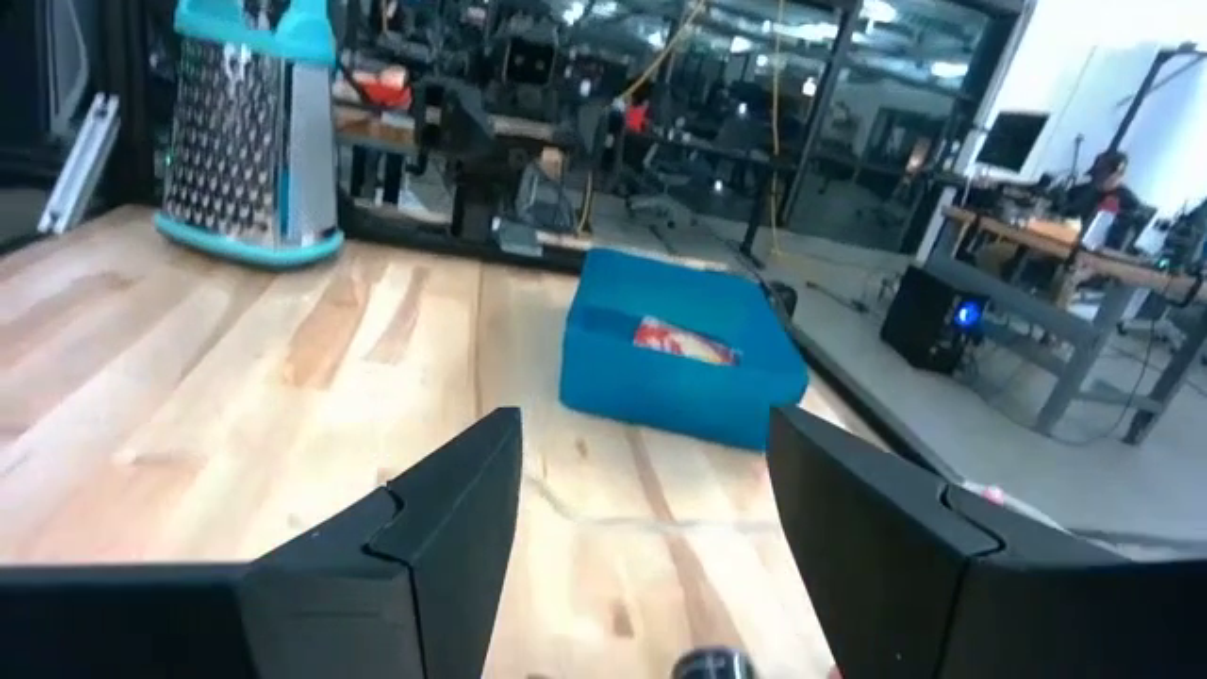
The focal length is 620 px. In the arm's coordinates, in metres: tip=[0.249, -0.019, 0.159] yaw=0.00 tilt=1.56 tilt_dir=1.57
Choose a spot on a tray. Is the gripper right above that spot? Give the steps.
Tray: pixel (681, 378)
Where the gripper would land: below the image
Gap right in the image ~ 0.070 m
Gap up in the image ~ 0.305 m
Image right, in the arm's axes = (cos(yaw), sin(yaw)) = (cos(0.00), sin(0.00)) = (1.000, 0.000)
Image up, in the arm's axes = (-sin(yaw), cos(yaw)) = (0.000, 1.000)
Move = gap right * image right + gap up * image up = 0.070 * (1.000, 0.000) + 0.305 * (0.000, 1.000) = (0.070, 0.305) m
Goal = tip + move = (0.249, -0.019) + (0.070, 0.305) = (0.319, 0.286) m
Distance to move = sqrt(0.070**2 + 0.305**2) = 0.313 m
Lined up (within 0.02 m)? 0.313 >= 0.02, so no
